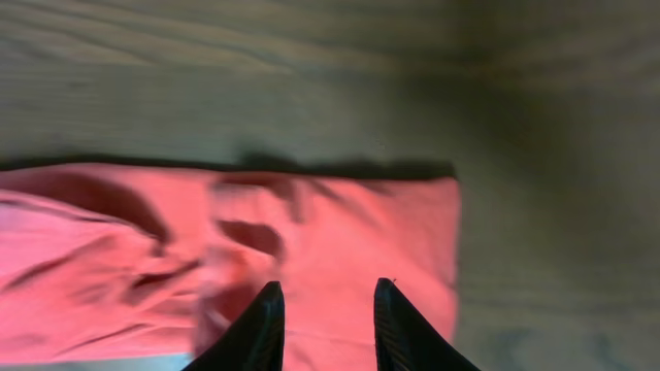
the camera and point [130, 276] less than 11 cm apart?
no
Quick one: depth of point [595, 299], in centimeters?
about 24.6 cm
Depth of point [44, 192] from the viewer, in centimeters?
about 22.8 cm
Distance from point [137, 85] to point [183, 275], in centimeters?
about 14.6 cm
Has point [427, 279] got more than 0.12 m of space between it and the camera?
yes
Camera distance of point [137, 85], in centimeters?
about 24.9 cm
